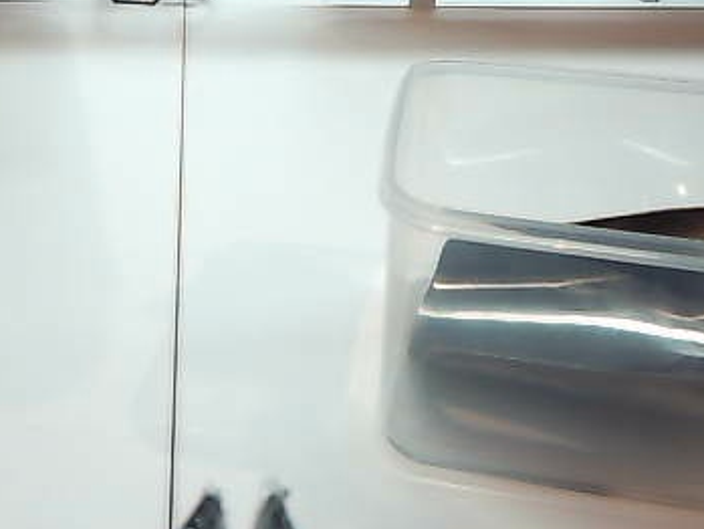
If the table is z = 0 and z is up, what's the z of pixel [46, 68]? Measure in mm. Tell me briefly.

Pixel [46, 68] is 0 millimetres above the table.

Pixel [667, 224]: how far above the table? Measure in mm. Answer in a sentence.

Relative to the table, the height of pixel [667, 224] is 44 millimetres.

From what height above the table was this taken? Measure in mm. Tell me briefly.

The lens's height over the table is 243 millimetres.

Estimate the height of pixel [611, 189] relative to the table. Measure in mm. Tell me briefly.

Measured up from the table, pixel [611, 189] is at 48 millimetres.

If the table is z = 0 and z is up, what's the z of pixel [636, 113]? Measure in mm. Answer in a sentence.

Relative to the table, the height of pixel [636, 113] is 84 millimetres.

